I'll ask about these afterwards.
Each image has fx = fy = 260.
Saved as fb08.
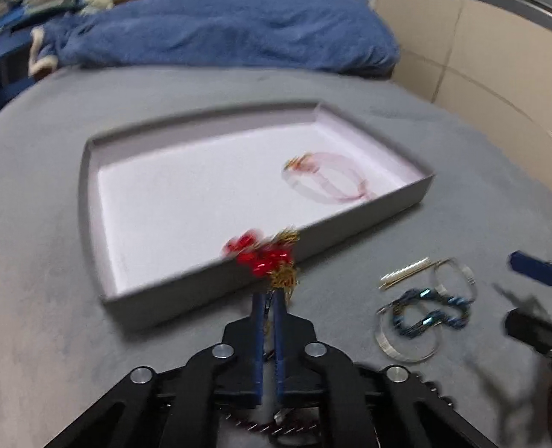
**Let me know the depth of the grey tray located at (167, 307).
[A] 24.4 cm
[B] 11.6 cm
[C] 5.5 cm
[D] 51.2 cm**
[B] 11.6 cm

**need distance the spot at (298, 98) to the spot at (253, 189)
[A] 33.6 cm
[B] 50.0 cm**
[A] 33.6 cm

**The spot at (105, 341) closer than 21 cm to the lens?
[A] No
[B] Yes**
[B] Yes

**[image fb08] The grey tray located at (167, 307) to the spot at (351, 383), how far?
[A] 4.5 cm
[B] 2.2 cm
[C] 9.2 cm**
[C] 9.2 cm

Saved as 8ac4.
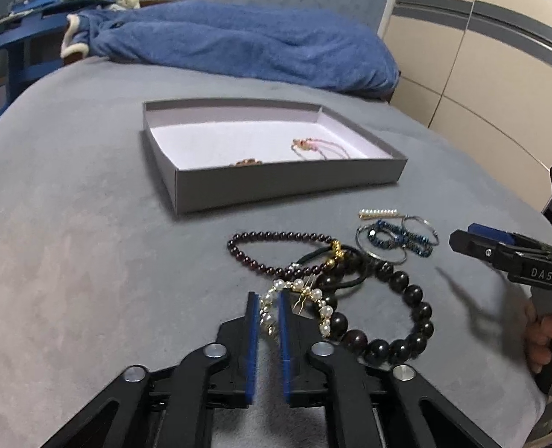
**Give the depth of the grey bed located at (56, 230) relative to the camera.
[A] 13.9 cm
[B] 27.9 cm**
[A] 13.9 cm

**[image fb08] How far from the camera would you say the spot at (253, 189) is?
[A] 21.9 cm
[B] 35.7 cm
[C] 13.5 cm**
[A] 21.9 cm

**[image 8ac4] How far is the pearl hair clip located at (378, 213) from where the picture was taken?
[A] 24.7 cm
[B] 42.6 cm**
[A] 24.7 cm

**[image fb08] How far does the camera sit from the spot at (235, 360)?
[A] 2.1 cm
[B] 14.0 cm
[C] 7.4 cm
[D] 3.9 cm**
[C] 7.4 cm

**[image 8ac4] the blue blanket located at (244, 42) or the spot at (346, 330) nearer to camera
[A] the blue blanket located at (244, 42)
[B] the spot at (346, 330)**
[B] the spot at (346, 330)

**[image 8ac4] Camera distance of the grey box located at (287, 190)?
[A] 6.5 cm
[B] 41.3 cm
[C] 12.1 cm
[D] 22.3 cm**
[D] 22.3 cm

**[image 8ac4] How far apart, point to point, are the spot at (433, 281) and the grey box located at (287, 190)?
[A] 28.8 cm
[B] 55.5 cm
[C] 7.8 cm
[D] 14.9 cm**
[D] 14.9 cm

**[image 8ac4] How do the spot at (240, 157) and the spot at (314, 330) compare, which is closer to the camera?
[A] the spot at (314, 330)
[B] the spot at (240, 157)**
[A] the spot at (314, 330)

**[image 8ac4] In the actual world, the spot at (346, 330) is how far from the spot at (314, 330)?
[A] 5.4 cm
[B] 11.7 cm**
[A] 5.4 cm

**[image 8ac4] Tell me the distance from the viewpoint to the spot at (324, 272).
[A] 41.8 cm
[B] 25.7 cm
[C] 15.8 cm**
[C] 15.8 cm

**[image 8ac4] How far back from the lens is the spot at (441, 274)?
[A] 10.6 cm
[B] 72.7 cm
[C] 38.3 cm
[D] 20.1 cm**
[D] 20.1 cm

